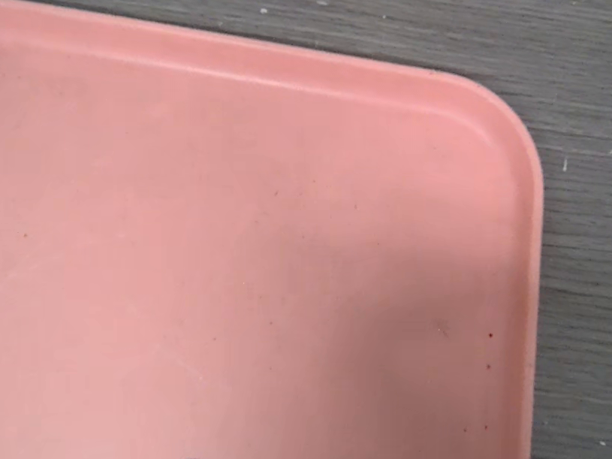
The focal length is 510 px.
**What distance is the surface at (137, 191) from the camera at? Answer in a sentence.**
From the viewpoint of this photo, the surface at (137, 191) is 17.2 cm away.

**From this vantage point, how far off is the surface at (345, 368)? Answer in a sentence.**
The camera sees the surface at (345, 368) at a depth of 15.4 cm.

**depth from camera for the surface at (129, 95)
Answer in a sentence.**
The camera's distance to the surface at (129, 95) comes out to 18.0 cm.

**Need depth of the surface at (339, 278) from the camera. Answer in a sentence.**
The estimated depth of the surface at (339, 278) from the camera is 16.0 cm.

**Please determine how far apart the surface at (129, 95) and the surface at (137, 191) are. Answer in a sentence.**
The real-world distance between the surface at (129, 95) and the surface at (137, 191) is approximately 3.3 cm.

